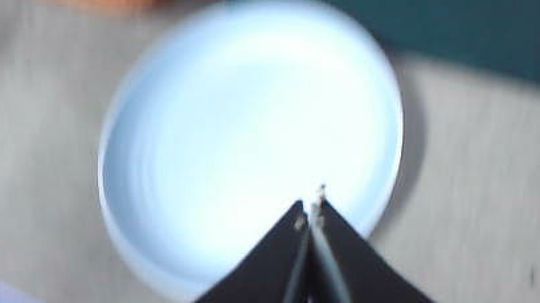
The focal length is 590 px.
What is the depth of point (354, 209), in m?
0.36
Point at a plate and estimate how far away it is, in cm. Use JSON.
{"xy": [266, 102], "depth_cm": 40.6}
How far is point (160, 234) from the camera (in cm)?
38.7
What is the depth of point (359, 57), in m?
0.40
